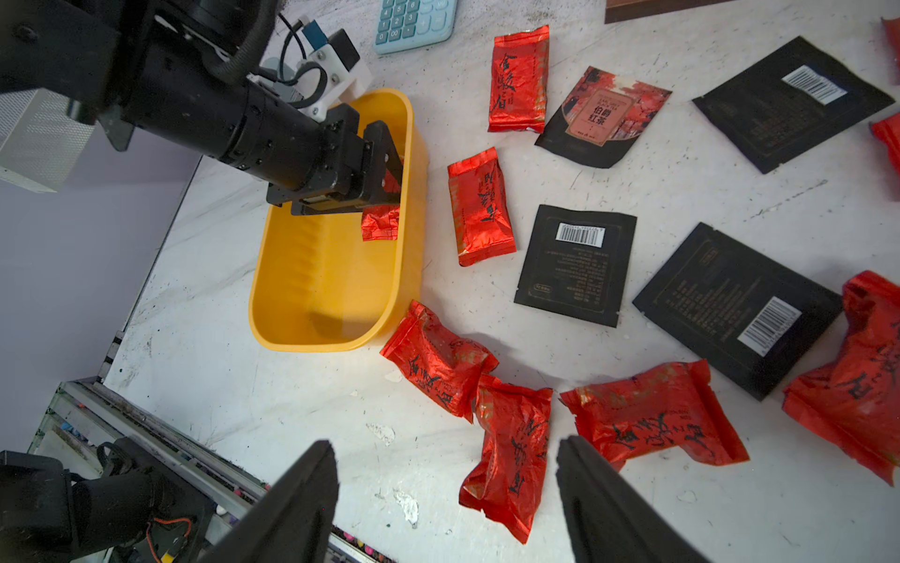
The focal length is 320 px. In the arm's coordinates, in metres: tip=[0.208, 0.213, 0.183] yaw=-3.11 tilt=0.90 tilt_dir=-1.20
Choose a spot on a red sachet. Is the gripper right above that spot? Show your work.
Red sachet: at (501, 487)
Spot straight below the gripper: (525, 427)
Gap right in the image ≈ -0.016 m
Gap up in the image ≈ -0.035 m
Image right, in the arm's axes = (cos(yaw), sin(yaw)) = (cos(-3.11), sin(-3.11)) = (-1.000, -0.032)
Image up, in the arm's axes = (-sin(yaw), cos(yaw)) = (0.032, -1.000)
Move = gap right * image right + gap up * image up = -0.016 * (-1.000, -0.032) + (-0.035) * (0.032, -1.000) = (0.015, 0.036) m
Goal = tip + move = (0.208, 0.213) + (0.015, 0.036) = (0.223, 0.249) m
Length of the move = sqrt(0.015^2 + 0.036^2) = 0.039 m
Lined up (within 0.02 m)? 0.039 >= 0.02, so no
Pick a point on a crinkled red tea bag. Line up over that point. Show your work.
Crinkled red tea bag: at (442, 360)
Spot straight below the gripper: (525, 427)
Gap right in the image ≈ -0.057 m
Gap up in the image ≈ 0.043 m
Image right, in the arm's axes = (cos(yaw), sin(yaw)) = (cos(-3.11), sin(-3.11)) = (-1.000, -0.032)
Image up, in the arm's axes = (-sin(yaw), cos(yaw)) = (0.032, -1.000)
Move = gap right * image right + gap up * image up = -0.057 * (-1.000, -0.032) + 0.043 * (0.032, -1.000) = (0.058, -0.041) m
Goal = tip + move = (0.208, 0.213) + (0.058, -0.041) = (0.266, 0.172) m
Length of the move = sqrt(0.058^2 + (-0.041)^2) = 0.071 m
Lined up before moving (within 0.02 m)? 0.071 >= 0.02, so no
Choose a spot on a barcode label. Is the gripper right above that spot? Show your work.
Barcode label: at (776, 317)
Spot straight below the gripper: (525, 427)
Gap right in the image ≈ 0.162 m
Gap up in the image ≈ 0.064 m
Image right, in the arm's axes = (cos(yaw), sin(yaw)) = (cos(-3.11), sin(-3.11)) = (-1.000, -0.032)
Image up, in the arm's axes = (-sin(yaw), cos(yaw)) = (0.032, -1.000)
Move = gap right * image right + gap up * image up = 0.162 * (-1.000, -0.032) + 0.064 * (0.032, -1.000) = (-0.160, -0.069) m
Goal = tip + move = (0.208, 0.213) + (-0.160, -0.069) = (0.048, 0.144) m
Length of the move = sqrt((-0.160)^2 + (-0.069)^2) = 0.174 m
Lined up (within 0.02 m)? 0.174 >= 0.02, so no
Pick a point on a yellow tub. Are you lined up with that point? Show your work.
Yellow tub: at (335, 286)
Spot straight below the gripper: (525, 427)
Gap right in the image ≈ -0.197 m
Gap up in the image ≈ 0.126 m
Image right, in the arm's axes = (cos(yaw), sin(yaw)) = (cos(-3.11), sin(-3.11)) = (-1.000, -0.032)
Image up, in the arm's axes = (-sin(yaw), cos(yaw)) = (0.032, -1.000)
Move = gap right * image right + gap up * image up = -0.197 * (-1.000, -0.032) + 0.126 * (0.032, -1.000) = (0.201, -0.120) m
Goal = tip + move = (0.208, 0.213) + (0.201, -0.120) = (0.409, 0.093) m
Length of the move = sqrt(0.201^2 + (-0.120)^2) = 0.234 m
Lined up (within 0.02 m)? 0.234 >= 0.02, so no
